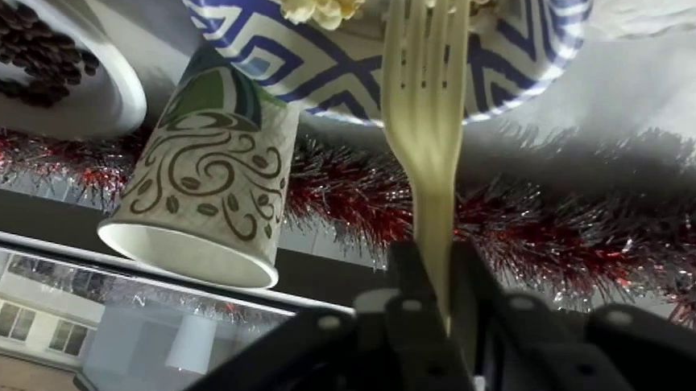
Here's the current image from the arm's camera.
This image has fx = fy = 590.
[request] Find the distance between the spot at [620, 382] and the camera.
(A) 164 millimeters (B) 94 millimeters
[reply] (B)
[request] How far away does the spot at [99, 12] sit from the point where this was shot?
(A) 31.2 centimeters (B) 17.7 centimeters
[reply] (A)
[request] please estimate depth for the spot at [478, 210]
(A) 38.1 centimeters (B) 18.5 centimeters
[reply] (A)
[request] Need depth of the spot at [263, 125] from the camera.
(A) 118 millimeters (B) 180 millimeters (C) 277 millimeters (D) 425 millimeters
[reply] (C)
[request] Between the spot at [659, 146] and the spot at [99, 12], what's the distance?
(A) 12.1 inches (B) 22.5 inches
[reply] (A)
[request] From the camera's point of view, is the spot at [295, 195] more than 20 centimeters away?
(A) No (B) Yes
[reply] (B)
